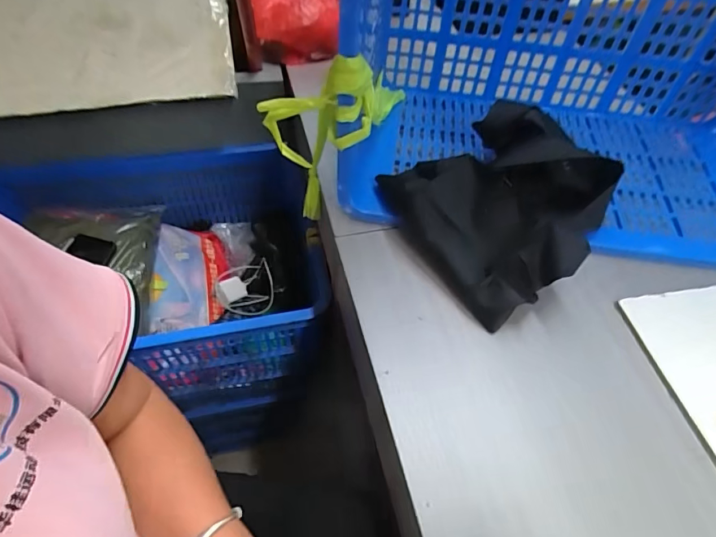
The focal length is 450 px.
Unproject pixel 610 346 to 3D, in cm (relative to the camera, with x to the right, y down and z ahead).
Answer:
(28.2, 8.7, 50.1)

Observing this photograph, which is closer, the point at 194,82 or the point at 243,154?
the point at 194,82

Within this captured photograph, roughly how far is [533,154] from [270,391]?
623mm

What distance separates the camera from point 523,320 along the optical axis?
1.693 feet

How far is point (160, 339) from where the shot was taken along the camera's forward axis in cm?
63.9

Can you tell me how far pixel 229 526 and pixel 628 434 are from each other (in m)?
0.381

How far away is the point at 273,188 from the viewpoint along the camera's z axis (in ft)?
3.025

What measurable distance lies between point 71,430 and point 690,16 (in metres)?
0.852

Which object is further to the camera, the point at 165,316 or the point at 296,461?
the point at 296,461

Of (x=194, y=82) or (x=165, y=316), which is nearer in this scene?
(x=194, y=82)

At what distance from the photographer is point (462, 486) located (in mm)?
415

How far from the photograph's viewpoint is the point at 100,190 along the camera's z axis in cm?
86.6

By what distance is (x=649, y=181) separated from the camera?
660 mm

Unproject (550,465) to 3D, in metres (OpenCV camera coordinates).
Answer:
(0.184, 0.188, 0.428)

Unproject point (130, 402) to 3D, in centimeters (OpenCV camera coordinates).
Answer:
(-19.1, 11.3, 37.6)

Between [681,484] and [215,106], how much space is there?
79.7 centimetres

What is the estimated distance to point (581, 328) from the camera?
51.1cm

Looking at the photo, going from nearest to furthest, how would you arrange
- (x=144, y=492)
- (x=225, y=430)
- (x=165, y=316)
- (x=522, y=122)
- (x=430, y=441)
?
(x=144, y=492) < (x=430, y=441) < (x=522, y=122) < (x=165, y=316) < (x=225, y=430)

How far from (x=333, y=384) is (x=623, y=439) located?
1.685 feet

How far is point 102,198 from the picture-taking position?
0.869 meters

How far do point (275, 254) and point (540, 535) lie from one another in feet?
2.016

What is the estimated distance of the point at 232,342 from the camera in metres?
0.714

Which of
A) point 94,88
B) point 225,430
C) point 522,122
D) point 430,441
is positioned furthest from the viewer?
point 225,430
